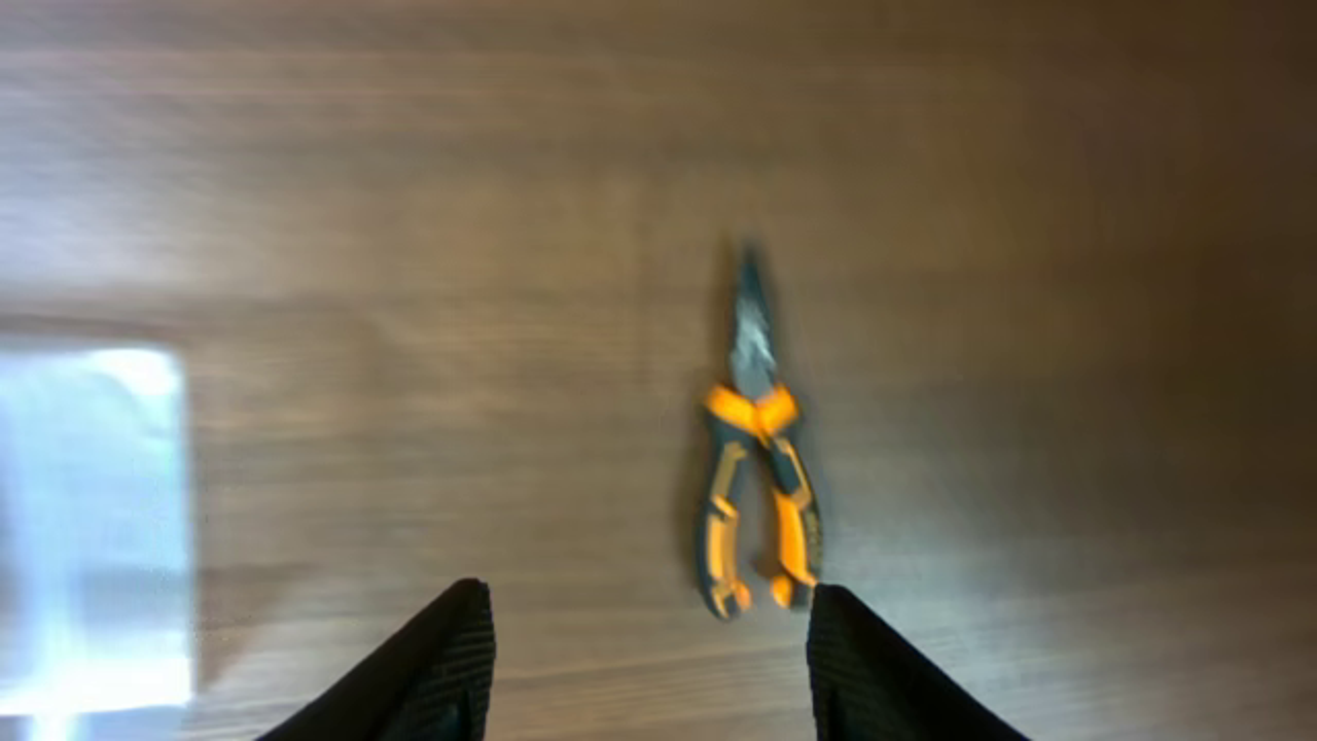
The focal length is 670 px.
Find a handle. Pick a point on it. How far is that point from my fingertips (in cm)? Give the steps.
Where the fingertips would meet: at (651, 613), depth ≈ 9.5 cm
Handle: at (725, 589), depth ≈ 29.1 cm
Forward = object depth − fingertip depth = 29.1 − 9.5 = 19.6 cm
Right of the fingertips ≈ 3.2 cm
Down from the fingertips ≈ 6.2 cm
Distance = √(forward² + right² + down²) = √(19.6² + 3.2² + 6.2²) = 20.8 cm
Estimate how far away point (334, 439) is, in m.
0.279
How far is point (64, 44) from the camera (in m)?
0.244
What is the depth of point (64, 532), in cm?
27.0
